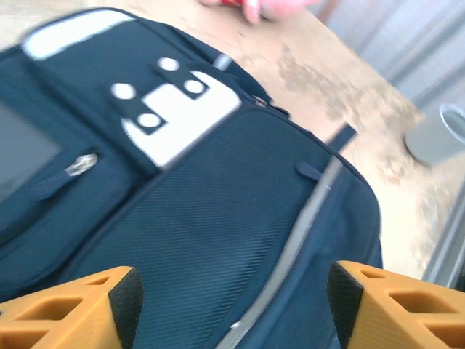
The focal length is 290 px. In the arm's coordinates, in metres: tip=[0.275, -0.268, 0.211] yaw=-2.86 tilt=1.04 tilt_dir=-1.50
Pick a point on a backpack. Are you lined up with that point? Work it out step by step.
Backpack: at (152, 160)
Going straight down, the gripper lands at: (181, 311)
Gap right in the image: about -0.033 m
Gap up in the image: about 0.109 m
Image right, in the arm's axes = (cos(yaw), sin(yaw)) = (cos(-2.86), sin(-2.86)) = (-0.961, -0.278)
Image up, in the arm's axes = (-sin(yaw), cos(yaw)) = (0.278, -0.961)
Move = gap right * image right + gap up * image up = -0.033 * (-0.961, -0.278) + 0.109 * (0.278, -0.961) = (0.062, -0.096) m
Goal = tip + move = (0.275, -0.268) + (0.062, -0.096) = (0.337, -0.364) m
Length of the move = sqrt(0.062^2 + (-0.096)^2) = 0.114 m
Lined up (within 0.02 m)? 0.114 >= 0.02, so no
